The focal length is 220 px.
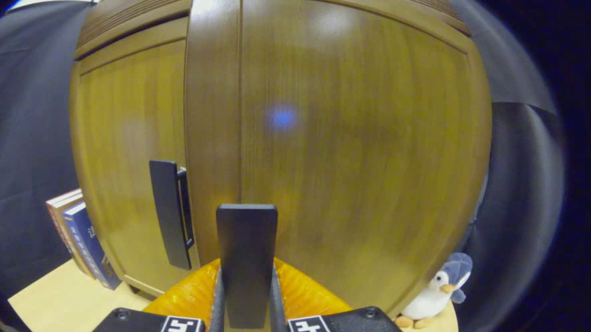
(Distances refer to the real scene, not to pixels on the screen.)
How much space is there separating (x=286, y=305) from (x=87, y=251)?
1.518 feet

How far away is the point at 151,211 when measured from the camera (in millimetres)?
208

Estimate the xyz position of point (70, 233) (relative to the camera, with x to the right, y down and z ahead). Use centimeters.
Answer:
(-45.3, 15.5, 22.5)

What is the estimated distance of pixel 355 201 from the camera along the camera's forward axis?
0.182 meters

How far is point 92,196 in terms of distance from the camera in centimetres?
21.1

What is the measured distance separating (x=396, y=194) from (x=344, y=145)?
72mm

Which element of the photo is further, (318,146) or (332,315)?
(318,146)

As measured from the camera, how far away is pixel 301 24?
5.46 inches

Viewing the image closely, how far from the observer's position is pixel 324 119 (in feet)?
0.538

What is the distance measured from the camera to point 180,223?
17.0cm

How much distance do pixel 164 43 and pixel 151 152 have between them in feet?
0.452

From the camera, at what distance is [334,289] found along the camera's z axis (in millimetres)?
211

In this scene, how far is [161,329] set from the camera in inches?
1.67

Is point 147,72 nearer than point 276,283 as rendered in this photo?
No

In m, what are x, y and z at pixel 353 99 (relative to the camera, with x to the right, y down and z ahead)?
(0.048, -0.060, 0.159)

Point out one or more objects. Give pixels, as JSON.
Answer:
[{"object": "plush penguin", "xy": [433, 294]}]

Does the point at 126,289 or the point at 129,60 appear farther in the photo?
the point at 126,289

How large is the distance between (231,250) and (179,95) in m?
0.165
